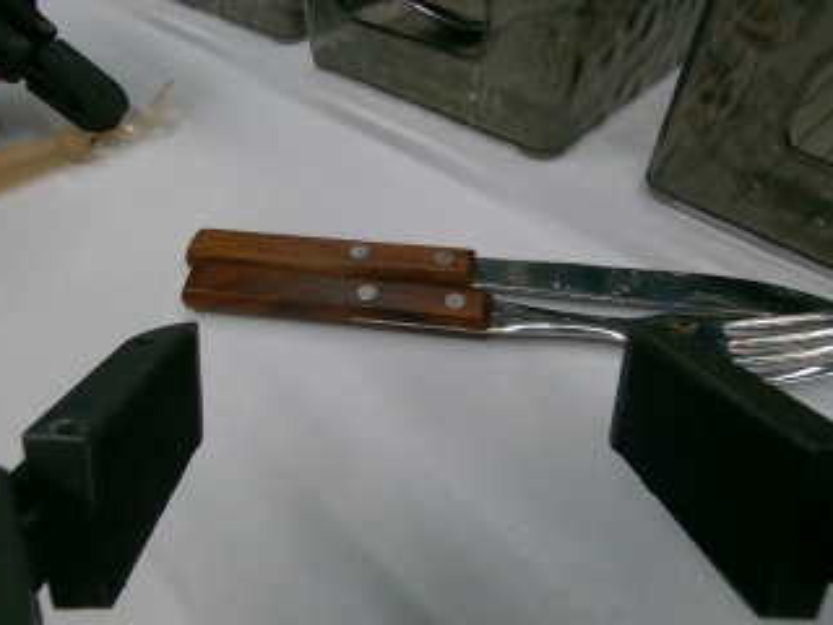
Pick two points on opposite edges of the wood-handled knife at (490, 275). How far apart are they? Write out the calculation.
Physical span ~ 19.2 cm
Edge pixels: (188, 252), (826, 301)
Span in the image = sqrt((826 - 188)**2 + (301 - 252)**2) = 640 px
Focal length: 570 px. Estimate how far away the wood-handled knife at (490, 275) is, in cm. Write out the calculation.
Distance from the camera = focal length * physical span / span in the image = 570 * 19.2 / 640 = 17.1 cm
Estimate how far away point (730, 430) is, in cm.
7.0
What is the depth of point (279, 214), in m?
0.217
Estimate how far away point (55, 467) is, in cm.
6.2
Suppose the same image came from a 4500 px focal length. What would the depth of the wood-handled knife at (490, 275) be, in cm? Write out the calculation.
Distance from the camera = focal length * physical span / span in the image = 4500 * 19.2 / 640 = 135.0 cm
